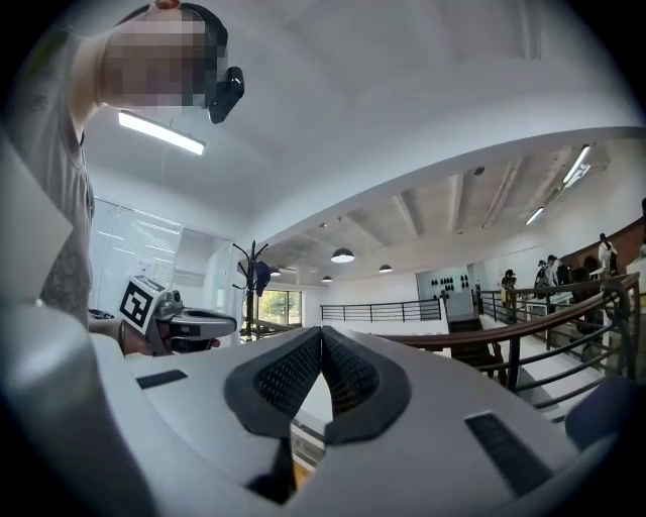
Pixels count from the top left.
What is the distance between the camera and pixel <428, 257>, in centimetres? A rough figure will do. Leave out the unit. 481
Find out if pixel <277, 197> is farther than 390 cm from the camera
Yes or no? No.
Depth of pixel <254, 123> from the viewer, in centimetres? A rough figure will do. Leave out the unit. 170
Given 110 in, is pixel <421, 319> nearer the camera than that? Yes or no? No.
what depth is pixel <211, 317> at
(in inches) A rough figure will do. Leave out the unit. 9
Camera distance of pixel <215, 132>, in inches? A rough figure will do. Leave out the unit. 65
